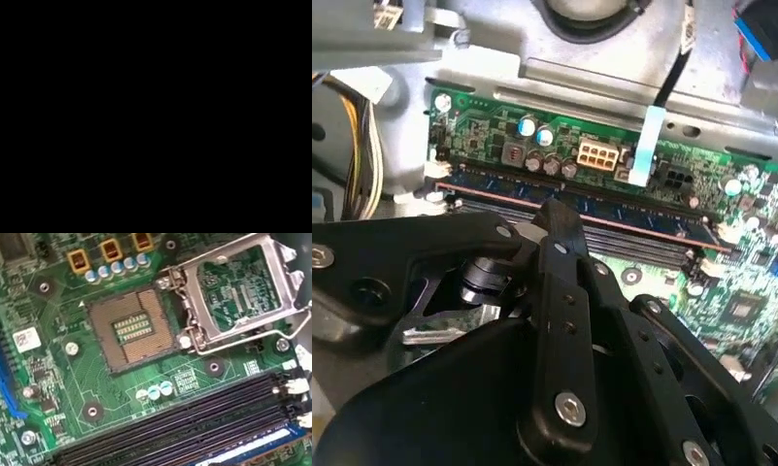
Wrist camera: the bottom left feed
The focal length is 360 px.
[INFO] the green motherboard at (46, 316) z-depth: 8.2 inches
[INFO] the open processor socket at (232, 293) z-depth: 8.1 inches
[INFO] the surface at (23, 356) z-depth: 8.2 inches
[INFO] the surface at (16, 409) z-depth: 7.7 inches
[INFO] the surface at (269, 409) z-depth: 7.9 inches
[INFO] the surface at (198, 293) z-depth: 7.8 inches
